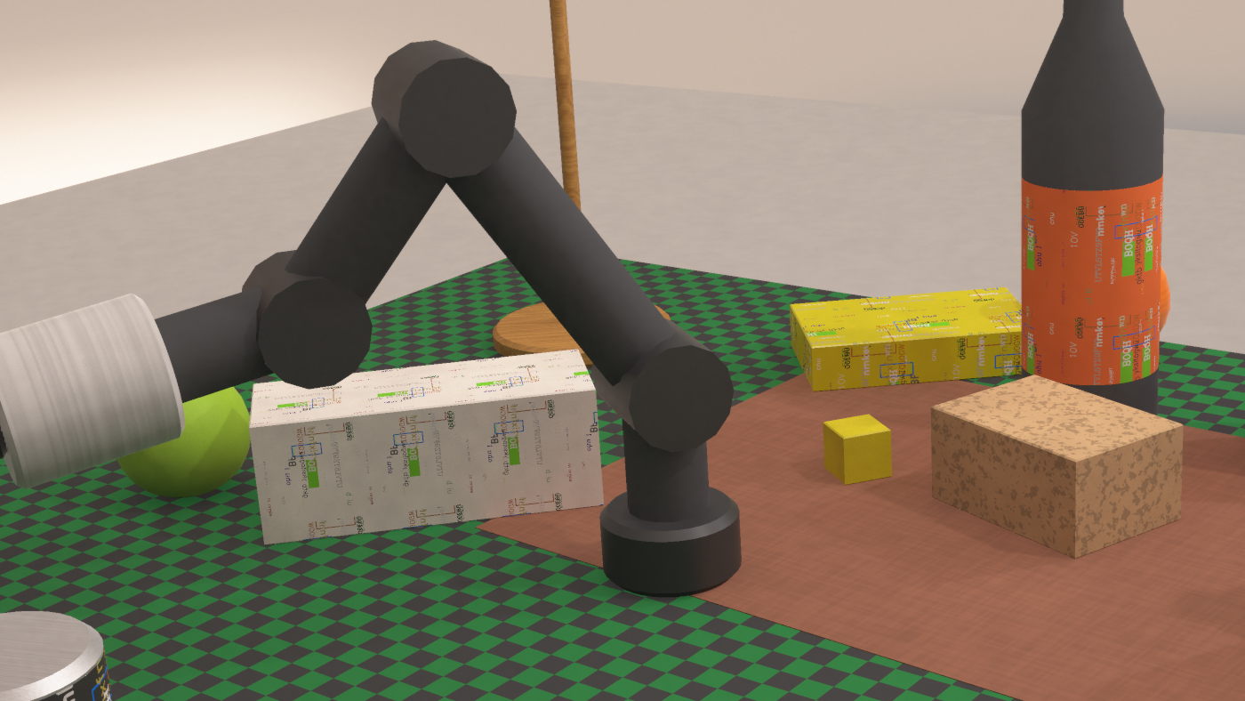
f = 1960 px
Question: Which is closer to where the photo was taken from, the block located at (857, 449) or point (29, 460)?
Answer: It's point (29, 460).

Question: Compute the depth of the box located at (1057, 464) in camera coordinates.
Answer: 37.6 inches, roughly.

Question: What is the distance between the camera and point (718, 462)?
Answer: The depth is 43.8 inches.

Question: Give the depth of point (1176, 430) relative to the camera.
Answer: Somewhere near 38.5 inches.

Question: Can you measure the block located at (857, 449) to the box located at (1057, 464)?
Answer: ~5.4 inches

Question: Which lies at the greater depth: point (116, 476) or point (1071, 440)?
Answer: Point (116, 476), by depth.

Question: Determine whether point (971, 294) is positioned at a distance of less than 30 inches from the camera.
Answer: No

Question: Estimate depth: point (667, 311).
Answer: Approximately 55.0 inches.

